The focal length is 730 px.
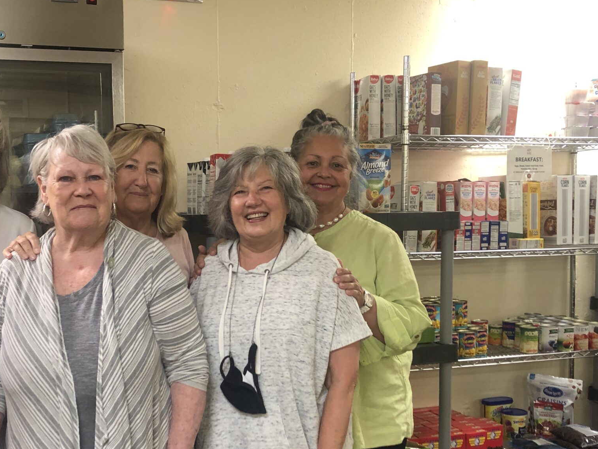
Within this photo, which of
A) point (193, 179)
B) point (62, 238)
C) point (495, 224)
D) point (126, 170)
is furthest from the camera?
point (495, 224)

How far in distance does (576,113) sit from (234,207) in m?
2.37

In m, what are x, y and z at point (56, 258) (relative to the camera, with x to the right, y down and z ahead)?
(-0.56, 0.08, 1.64)

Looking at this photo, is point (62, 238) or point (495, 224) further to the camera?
point (495, 224)

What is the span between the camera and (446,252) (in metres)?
2.56

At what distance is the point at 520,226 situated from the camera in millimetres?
3468

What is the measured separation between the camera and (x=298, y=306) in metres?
1.73

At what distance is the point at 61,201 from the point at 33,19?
1159mm

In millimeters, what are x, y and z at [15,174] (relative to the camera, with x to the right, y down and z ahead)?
(-1021, -183, 2569)

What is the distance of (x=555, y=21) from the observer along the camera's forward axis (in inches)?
154

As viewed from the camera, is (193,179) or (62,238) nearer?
(62,238)

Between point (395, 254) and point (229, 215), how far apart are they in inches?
19.8

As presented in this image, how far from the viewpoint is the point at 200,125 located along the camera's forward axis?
3.25 m

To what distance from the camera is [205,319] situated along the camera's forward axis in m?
1.77

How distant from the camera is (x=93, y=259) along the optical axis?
1629 millimetres

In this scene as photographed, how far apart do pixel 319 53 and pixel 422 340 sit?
150 cm

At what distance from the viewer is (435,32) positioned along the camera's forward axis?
369 cm

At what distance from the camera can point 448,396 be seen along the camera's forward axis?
2.57m

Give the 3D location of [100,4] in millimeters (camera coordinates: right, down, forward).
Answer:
(-695, -767, 2562)

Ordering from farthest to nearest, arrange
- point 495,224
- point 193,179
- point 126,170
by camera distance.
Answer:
point 495,224
point 193,179
point 126,170

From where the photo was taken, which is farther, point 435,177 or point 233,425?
point 435,177

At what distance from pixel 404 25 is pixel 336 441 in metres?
2.42

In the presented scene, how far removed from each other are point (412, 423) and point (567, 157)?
2225 mm
